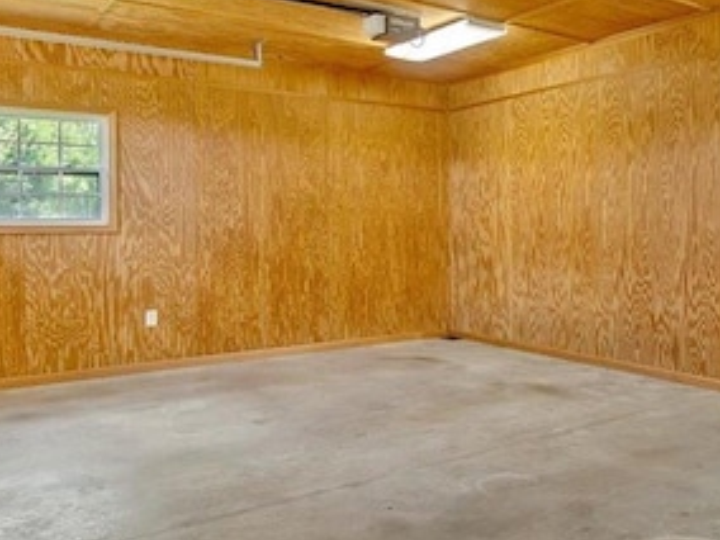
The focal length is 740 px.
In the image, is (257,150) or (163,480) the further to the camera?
(257,150)

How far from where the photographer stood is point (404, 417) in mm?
4856

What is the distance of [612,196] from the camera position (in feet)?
19.5

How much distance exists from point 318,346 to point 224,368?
40.2 inches

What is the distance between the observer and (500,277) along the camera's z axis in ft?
24.3

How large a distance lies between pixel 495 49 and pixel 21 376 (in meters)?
4.66

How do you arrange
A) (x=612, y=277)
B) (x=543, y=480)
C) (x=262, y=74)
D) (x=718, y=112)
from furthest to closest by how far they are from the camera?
1. (x=262, y=74)
2. (x=612, y=277)
3. (x=718, y=112)
4. (x=543, y=480)

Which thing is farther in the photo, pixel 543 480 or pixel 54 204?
pixel 54 204

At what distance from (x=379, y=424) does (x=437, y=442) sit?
1.86 feet

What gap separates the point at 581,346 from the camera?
6326mm

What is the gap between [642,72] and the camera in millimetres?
5594

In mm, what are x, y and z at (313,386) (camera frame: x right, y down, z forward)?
(-299, 885, 5928)

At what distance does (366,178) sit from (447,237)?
3.79ft

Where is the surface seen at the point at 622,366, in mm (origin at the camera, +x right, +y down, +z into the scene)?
(2184, 805, 5842)

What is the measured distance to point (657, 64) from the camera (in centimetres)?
544

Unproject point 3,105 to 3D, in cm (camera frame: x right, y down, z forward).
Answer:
(-263, -129, 641)

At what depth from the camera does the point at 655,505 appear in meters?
3.05

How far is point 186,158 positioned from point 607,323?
397cm

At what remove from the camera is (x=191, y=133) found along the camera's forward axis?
7011 mm

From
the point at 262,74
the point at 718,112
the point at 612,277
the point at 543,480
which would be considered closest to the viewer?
the point at 543,480

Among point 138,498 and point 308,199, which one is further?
point 308,199

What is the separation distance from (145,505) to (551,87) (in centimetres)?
486

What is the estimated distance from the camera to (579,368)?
6053mm
